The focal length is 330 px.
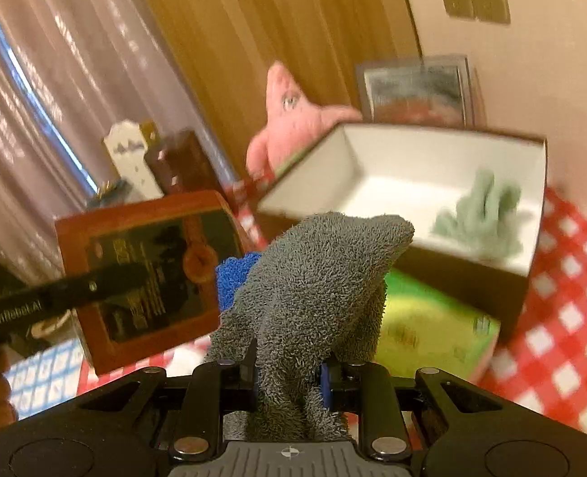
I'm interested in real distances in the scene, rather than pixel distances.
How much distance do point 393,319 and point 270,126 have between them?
0.453m

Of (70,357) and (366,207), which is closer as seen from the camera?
(366,207)

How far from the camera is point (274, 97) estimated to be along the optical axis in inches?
24.70

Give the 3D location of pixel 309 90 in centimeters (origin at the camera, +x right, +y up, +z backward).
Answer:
(3.6, 32.0, -68.1)

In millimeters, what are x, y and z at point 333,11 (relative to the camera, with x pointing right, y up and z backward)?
(83, 471, -583)

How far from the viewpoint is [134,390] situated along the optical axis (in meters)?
0.077

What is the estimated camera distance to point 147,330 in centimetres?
20.7

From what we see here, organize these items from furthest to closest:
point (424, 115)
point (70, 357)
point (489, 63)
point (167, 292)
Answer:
1. point (70, 357)
2. point (424, 115)
3. point (489, 63)
4. point (167, 292)

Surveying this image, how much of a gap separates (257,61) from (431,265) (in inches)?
21.43

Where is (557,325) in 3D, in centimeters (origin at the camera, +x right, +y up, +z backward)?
(29.6, -8.9, -28.2)

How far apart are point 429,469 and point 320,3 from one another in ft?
2.427

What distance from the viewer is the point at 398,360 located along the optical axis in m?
0.252

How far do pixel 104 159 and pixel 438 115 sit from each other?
4.946 feet

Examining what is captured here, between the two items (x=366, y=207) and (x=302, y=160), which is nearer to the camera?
(x=302, y=160)

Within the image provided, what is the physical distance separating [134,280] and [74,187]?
1.634m

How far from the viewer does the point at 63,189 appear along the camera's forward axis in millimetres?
1454

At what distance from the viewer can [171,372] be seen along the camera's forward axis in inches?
16.51

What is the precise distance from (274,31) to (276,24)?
15 millimetres

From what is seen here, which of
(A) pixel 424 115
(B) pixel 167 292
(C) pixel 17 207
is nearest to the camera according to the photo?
(B) pixel 167 292

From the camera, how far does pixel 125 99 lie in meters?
1.321

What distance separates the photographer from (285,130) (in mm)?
587

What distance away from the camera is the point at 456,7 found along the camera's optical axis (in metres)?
0.451

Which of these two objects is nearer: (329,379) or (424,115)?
(329,379)
